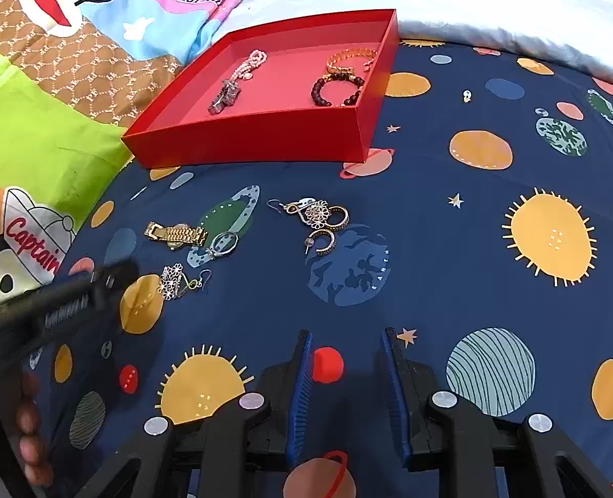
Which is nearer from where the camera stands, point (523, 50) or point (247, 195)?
point (247, 195)

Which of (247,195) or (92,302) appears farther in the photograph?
(247,195)

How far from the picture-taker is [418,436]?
0.07 metres

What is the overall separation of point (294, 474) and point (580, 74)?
488 millimetres

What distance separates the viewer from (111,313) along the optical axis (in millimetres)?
217

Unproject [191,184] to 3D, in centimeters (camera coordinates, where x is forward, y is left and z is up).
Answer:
(26.5, 10.2, 5.7)

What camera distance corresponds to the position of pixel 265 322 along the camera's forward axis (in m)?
0.18

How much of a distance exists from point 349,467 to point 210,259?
158 mm

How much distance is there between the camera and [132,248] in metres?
0.25

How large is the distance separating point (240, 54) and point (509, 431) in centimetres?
49.9

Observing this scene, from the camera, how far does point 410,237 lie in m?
0.18

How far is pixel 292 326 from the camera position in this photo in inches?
6.91

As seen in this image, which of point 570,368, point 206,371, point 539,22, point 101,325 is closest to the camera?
point 570,368

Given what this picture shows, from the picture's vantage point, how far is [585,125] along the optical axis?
7.72 inches

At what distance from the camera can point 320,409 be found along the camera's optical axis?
0.15m

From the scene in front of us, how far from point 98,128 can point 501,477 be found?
470 mm

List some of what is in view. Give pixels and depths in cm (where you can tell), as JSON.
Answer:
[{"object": "dark pendant", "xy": [228, 93], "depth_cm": 32.3}, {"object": "gold bracelet", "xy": [350, 54]}, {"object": "red tray", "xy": [252, 142], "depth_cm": 23.4}, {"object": "gold watch band", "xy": [175, 234]}, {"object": "cartoon-monkey quilt", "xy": [62, 71]}, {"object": "silver flower earring", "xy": [179, 281], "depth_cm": 21.4}]

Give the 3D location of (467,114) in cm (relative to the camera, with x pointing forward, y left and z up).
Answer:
(23.0, -13.3, 11.7)
